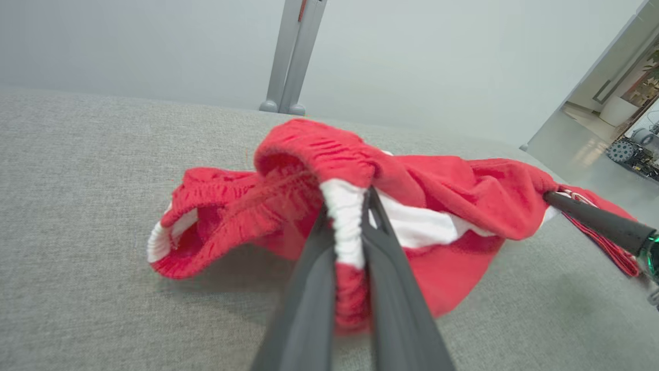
Measured in 3D, the distance from the spot at x=73, y=298 to the spot at x=545, y=352 is 311 mm.
The range from the camera to the spot at x=545, y=342 is 213 mm.
From the lens, the spot at x=178, y=166 is about 228 mm away.
From the lens, the spot at x=324, y=95 is about 680 mm away.
